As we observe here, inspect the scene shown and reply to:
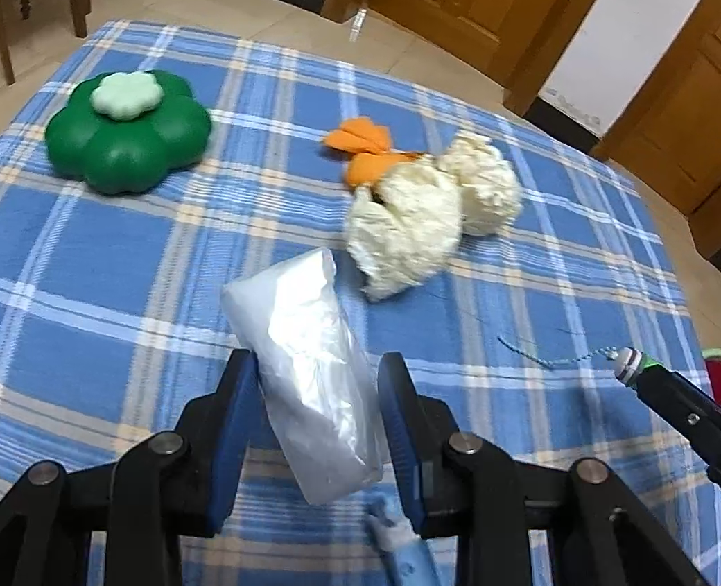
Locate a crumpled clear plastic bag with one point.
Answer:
(310, 364)

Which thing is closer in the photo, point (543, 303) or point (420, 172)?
point (420, 172)

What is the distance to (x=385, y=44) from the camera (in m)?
1.59

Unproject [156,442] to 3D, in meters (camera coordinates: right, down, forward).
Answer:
(-0.040, 0.031, 0.074)

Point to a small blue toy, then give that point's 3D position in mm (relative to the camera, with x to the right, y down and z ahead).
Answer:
(414,579), at (24, 113, 140)

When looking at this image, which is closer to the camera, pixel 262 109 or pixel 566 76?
pixel 262 109

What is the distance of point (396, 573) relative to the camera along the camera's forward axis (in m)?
0.14

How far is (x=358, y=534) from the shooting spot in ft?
0.50

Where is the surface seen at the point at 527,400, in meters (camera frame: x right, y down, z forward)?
(0.089, 0.058, 0.210)

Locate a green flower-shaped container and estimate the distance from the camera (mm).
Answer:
(127, 132), 178 mm

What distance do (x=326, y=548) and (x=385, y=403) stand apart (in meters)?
0.08

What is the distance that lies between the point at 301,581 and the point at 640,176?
2.36 metres

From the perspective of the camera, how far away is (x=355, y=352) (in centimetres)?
12.6

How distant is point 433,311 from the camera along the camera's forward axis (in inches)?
8.61

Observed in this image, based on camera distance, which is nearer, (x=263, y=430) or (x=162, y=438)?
(x=162, y=438)

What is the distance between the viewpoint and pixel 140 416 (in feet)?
0.48

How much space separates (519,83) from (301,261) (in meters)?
1.80

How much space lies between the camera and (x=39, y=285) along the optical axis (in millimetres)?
151

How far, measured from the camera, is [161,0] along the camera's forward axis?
4.301 ft

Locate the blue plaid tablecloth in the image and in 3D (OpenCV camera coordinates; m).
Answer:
(64, 274), at (-0.132, -0.006, 0.159)

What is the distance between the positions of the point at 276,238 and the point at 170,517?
163 mm
